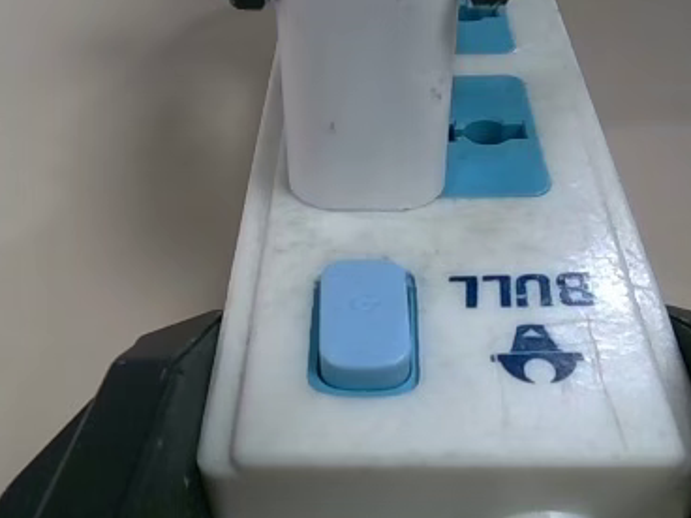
1. how far away is the point at <263, 380> from the camera in this shot
(in millimeters) Format: JSON
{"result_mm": 87}
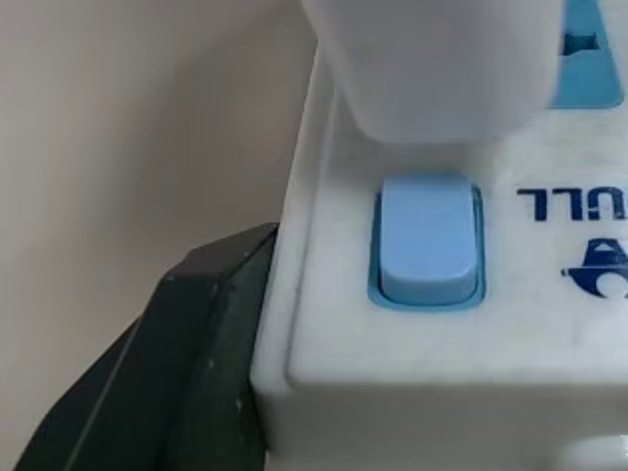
2. how far away is the point at <334, 297> from the camera in this shot
(in millimeters) Format: JSON
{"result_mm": 87}
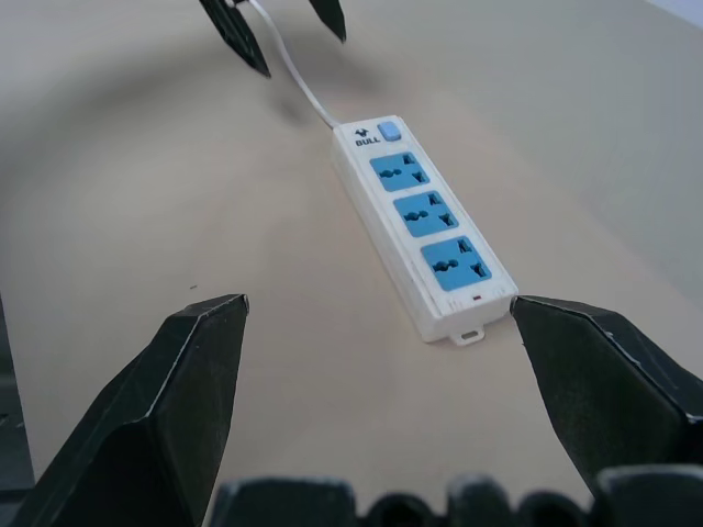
3. how far away is the point at <202, 292> from the camera in this shot
(in millimeters) Format: JSON
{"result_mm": 275}
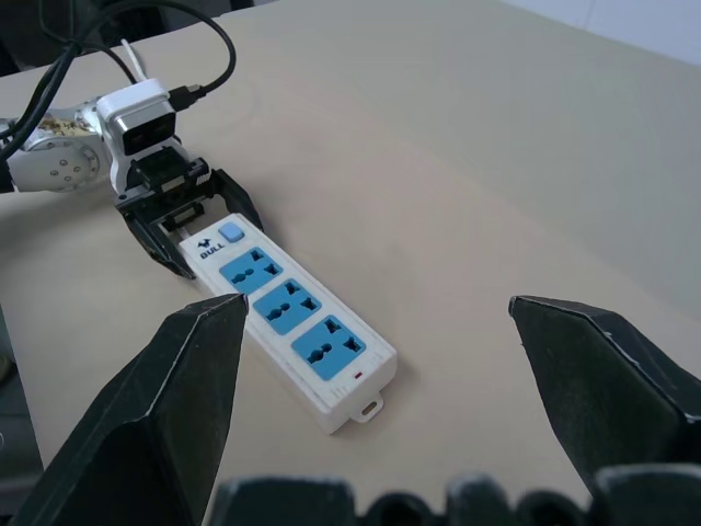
4. how far away is the point at <351, 132> from the camera in this shot
(in millimeters) Format: JSON
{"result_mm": 459}
